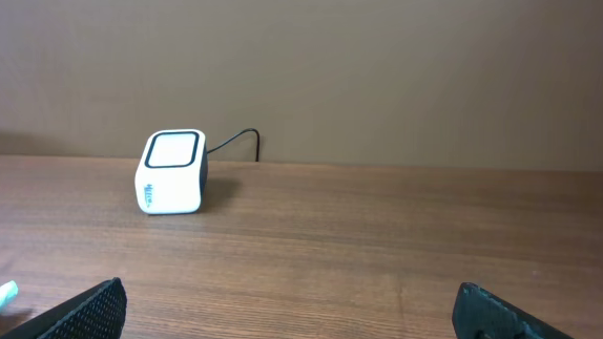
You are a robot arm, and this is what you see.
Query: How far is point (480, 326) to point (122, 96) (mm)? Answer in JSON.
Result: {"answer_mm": 672}
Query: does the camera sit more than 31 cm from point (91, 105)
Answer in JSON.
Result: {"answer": true}
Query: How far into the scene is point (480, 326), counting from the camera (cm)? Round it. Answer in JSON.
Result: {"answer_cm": 8}
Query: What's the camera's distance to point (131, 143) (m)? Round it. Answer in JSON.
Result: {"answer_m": 0.66}
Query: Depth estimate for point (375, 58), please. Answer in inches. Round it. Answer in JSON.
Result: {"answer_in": 22}
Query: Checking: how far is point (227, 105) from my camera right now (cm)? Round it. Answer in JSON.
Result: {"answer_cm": 60}
